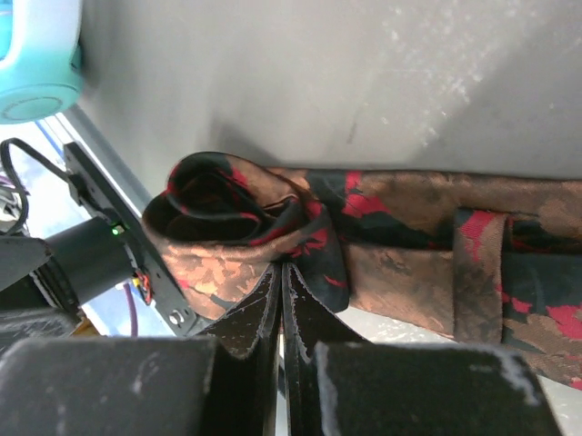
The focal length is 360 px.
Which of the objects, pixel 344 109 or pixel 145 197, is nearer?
pixel 344 109

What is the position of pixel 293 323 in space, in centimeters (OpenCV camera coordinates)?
(0.1, 2.5, 8.5)

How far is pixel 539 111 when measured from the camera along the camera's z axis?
8.7 cm

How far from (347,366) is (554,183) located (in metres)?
0.085

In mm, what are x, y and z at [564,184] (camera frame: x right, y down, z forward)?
(67, -9, 86)

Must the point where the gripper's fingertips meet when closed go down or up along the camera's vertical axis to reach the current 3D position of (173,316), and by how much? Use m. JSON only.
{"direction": "down", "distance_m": 0.069}

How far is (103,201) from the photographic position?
12.30 inches

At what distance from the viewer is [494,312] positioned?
0.101 m

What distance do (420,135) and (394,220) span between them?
3.0 centimetres

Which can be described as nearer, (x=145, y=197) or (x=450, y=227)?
(x=450, y=227)

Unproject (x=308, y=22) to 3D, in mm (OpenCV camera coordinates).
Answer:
(6, -66, 117)

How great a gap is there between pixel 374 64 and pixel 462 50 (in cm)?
2.6

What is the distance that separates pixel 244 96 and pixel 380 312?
0.107m

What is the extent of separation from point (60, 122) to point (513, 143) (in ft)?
1.206

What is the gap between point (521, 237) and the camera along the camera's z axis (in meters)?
0.096

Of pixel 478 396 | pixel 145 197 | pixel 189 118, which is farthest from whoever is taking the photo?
pixel 145 197

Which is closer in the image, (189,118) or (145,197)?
(189,118)

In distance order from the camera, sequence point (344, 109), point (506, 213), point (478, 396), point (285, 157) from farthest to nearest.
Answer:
point (285, 157)
point (344, 109)
point (506, 213)
point (478, 396)

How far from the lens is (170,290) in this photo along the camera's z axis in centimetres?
30.3

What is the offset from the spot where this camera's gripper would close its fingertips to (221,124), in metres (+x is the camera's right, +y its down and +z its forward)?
(-0.030, -0.067, 0.023)

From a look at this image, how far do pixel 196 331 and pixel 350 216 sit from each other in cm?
23.4

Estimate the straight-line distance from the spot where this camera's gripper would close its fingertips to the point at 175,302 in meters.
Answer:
0.195

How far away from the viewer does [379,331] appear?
164 millimetres

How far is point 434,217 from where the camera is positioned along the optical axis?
112 mm

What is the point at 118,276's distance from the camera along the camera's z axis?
307 mm

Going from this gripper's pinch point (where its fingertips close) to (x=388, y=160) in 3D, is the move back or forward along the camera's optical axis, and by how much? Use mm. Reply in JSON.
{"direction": "back", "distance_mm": 28}

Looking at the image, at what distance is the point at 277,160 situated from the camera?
15.7 centimetres
